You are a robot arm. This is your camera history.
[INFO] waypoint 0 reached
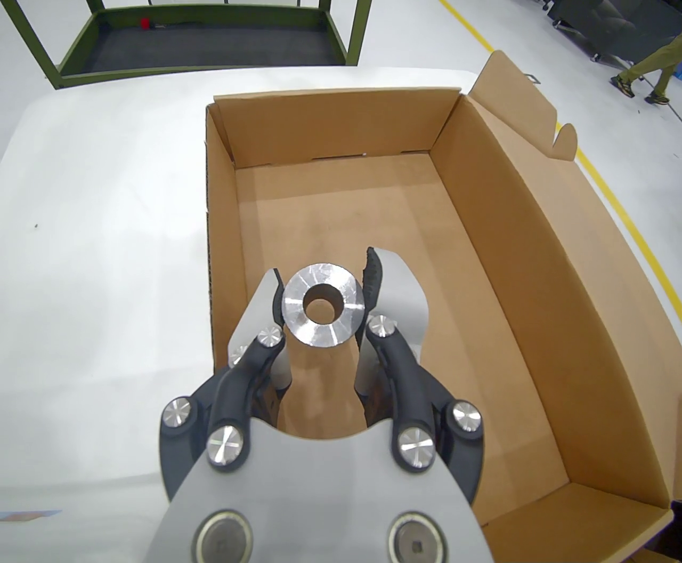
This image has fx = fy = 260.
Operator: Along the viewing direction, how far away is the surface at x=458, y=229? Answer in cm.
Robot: 23.5 cm
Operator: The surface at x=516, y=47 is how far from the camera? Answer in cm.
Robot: 184.6 cm
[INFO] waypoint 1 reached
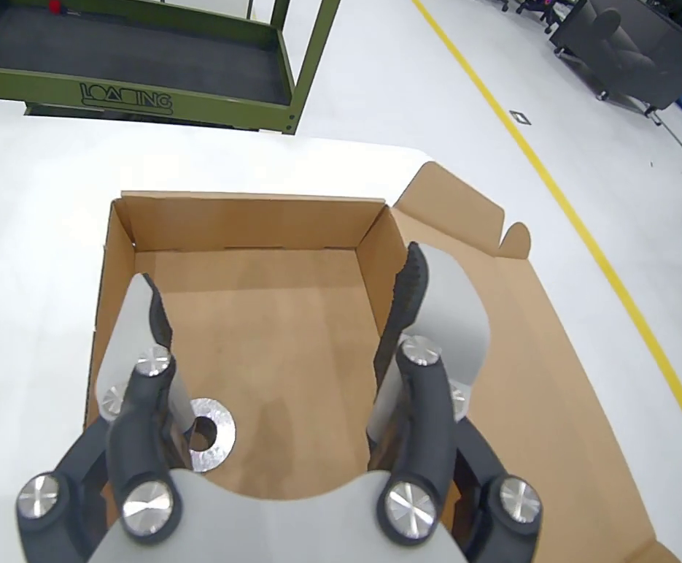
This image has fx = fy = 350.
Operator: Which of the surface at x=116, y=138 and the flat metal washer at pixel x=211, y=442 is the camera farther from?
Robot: The surface at x=116, y=138
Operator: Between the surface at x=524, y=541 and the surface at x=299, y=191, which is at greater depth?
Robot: The surface at x=299, y=191
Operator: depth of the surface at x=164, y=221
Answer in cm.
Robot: 25.4 cm
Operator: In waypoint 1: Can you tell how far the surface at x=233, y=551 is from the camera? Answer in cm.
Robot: 5.2 cm
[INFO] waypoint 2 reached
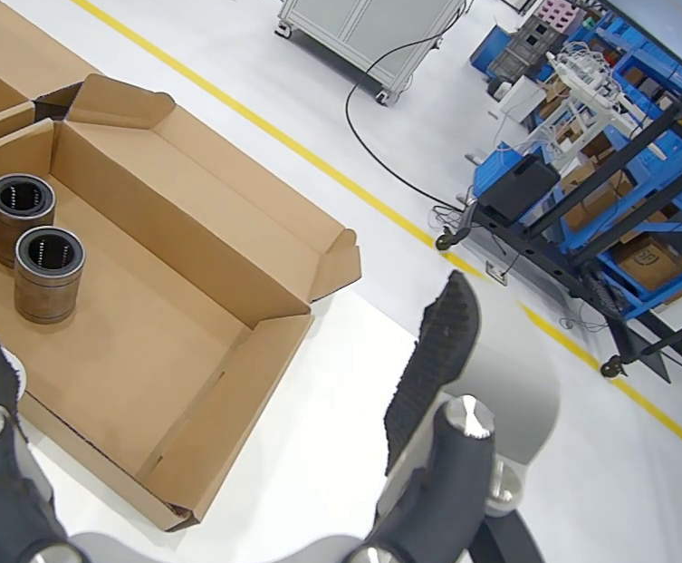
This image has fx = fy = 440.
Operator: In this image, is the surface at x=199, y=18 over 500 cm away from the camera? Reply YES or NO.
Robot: NO
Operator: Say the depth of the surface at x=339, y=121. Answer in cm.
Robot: 241.9 cm
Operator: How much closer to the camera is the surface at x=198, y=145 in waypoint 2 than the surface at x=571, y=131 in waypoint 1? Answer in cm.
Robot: 167.4 cm
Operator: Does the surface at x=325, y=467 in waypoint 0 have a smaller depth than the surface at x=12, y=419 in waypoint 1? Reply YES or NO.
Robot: YES
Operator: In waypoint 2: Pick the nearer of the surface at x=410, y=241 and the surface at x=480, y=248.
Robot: The surface at x=410, y=241
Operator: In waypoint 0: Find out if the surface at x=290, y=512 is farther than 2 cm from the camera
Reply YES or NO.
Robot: YES
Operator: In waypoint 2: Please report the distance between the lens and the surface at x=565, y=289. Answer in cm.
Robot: 260.5 cm
